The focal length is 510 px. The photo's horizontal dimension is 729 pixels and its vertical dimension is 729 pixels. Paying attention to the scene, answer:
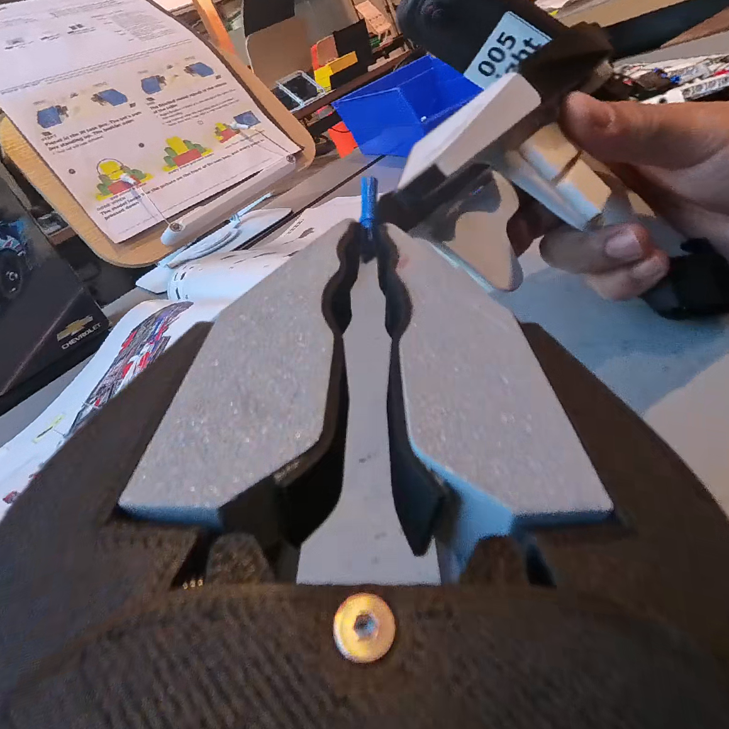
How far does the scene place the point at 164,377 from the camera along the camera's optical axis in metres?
0.086

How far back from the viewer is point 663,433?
0.634 ft

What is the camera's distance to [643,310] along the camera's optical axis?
0.807 feet

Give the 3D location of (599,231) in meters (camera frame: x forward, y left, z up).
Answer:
(0.210, -0.102, 0.060)

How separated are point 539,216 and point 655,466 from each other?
0.173 meters

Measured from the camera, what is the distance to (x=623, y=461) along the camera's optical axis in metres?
0.073

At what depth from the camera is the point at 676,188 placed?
0.202m

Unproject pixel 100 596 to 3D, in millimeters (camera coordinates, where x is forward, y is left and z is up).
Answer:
(62, 29, -24)

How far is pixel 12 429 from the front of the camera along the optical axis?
1.595 ft

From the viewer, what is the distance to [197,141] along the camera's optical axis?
2.014 ft

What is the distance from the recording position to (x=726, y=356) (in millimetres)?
206

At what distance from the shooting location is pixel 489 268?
0.195m

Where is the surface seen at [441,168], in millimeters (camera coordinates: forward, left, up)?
(138, -22, 58)

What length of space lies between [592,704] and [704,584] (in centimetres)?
2.2

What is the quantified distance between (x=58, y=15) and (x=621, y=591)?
89.0 cm
